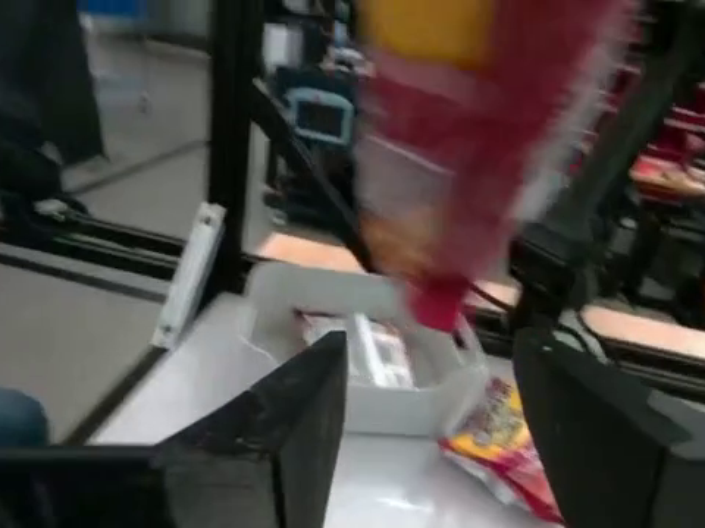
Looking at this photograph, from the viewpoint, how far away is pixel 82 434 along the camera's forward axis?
0.356 meters

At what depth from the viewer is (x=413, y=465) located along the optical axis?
374 mm

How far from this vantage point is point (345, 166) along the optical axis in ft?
8.717

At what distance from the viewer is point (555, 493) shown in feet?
0.275

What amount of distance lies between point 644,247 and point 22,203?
280.5 centimetres

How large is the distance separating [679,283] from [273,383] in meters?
3.171

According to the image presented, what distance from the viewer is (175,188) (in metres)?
3.095

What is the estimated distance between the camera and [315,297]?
47.3 centimetres

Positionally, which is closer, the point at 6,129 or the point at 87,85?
the point at 6,129

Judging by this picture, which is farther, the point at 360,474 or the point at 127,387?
the point at 127,387

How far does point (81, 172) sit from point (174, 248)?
300.2cm

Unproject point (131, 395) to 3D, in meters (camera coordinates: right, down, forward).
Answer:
(-0.179, 0.107, 0.397)

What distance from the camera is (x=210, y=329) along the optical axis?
0.488 metres

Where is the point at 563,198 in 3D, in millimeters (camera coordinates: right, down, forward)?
(217, -67, 474)

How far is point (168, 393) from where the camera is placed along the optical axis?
40.3 centimetres

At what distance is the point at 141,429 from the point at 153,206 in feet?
8.735

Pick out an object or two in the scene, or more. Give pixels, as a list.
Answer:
- packet (478, 162)
